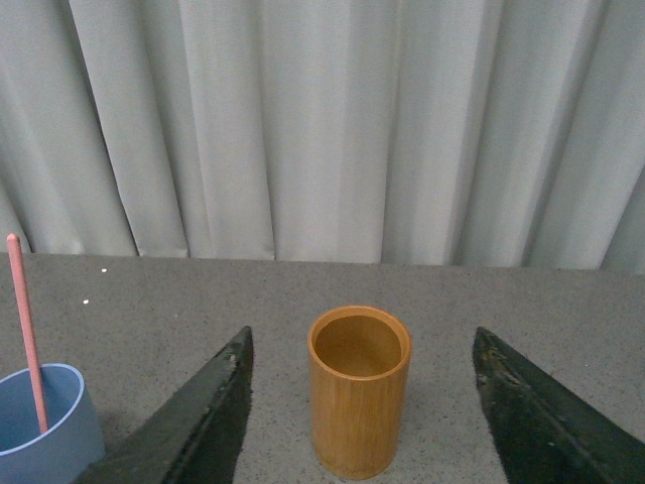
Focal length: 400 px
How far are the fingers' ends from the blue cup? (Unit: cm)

28.0cm.

